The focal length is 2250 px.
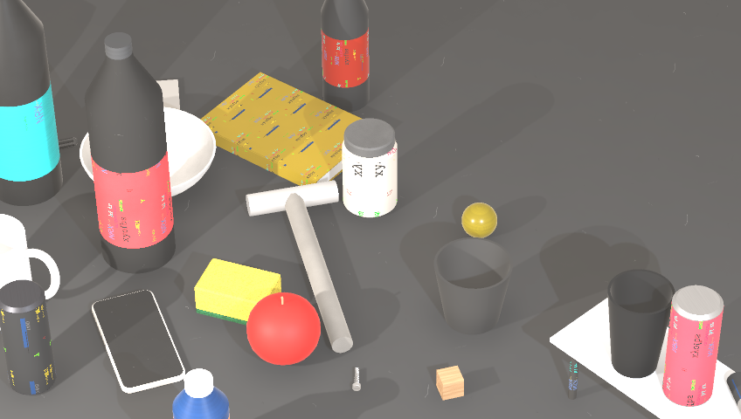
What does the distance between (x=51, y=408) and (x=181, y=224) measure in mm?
333

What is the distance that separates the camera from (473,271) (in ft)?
8.549

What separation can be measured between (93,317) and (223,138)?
33.6 centimetres

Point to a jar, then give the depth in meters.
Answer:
(370, 168), 2.677 meters

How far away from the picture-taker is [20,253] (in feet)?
8.341

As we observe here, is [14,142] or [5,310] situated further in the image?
[14,142]

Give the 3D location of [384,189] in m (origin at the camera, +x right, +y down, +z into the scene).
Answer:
(0.017, -0.024, 2.707)

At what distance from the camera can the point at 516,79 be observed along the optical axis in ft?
9.652

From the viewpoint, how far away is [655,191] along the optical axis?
2.770m

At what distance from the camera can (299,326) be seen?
2499mm

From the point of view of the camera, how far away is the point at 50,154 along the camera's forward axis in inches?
107.53

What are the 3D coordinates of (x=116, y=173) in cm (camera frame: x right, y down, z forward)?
(-28.9, -4.1, 256.4)

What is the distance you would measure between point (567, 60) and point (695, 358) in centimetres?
73.6

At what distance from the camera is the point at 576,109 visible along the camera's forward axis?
2.894 metres

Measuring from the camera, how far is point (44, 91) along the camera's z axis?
2.672m

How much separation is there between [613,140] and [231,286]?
562 mm

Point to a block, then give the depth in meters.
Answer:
(450,382), 2.489 meters

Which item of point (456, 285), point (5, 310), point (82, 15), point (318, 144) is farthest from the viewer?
point (82, 15)

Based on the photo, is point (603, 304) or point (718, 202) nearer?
point (603, 304)
